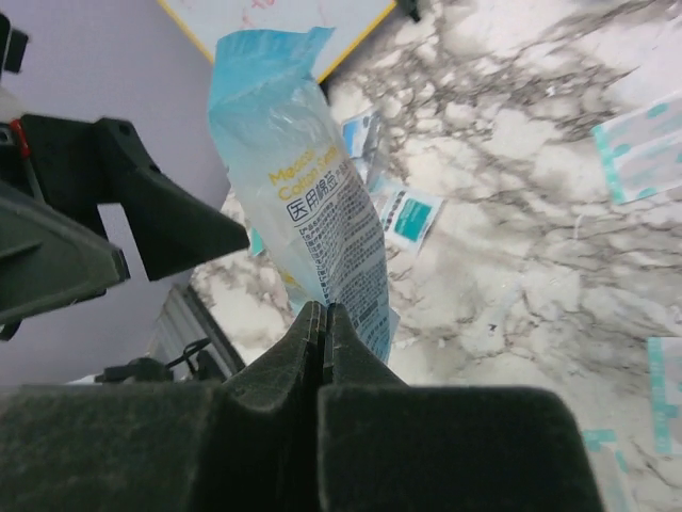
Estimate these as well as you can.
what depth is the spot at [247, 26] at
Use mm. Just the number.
531
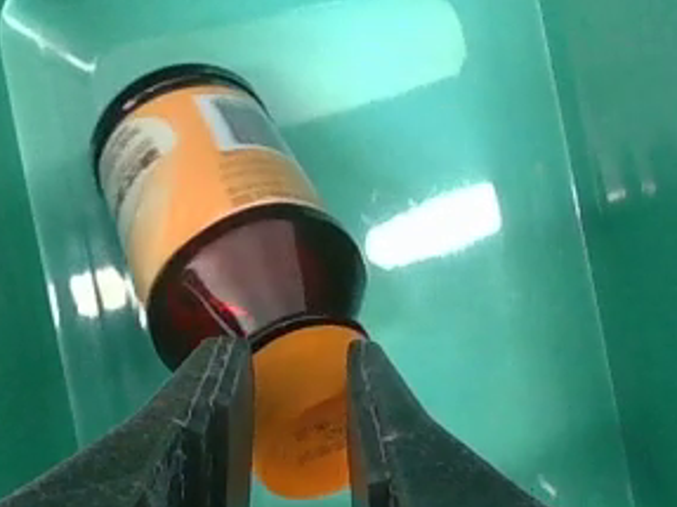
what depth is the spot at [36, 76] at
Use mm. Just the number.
242
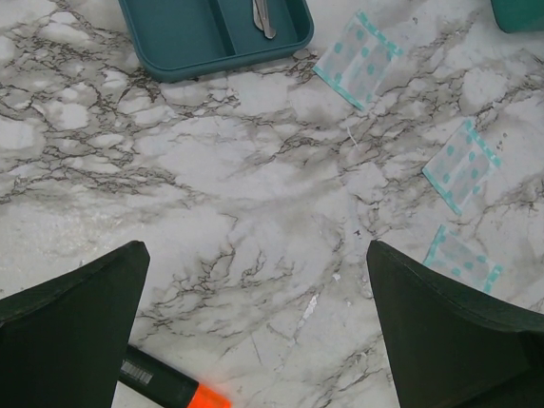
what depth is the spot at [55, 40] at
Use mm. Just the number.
296
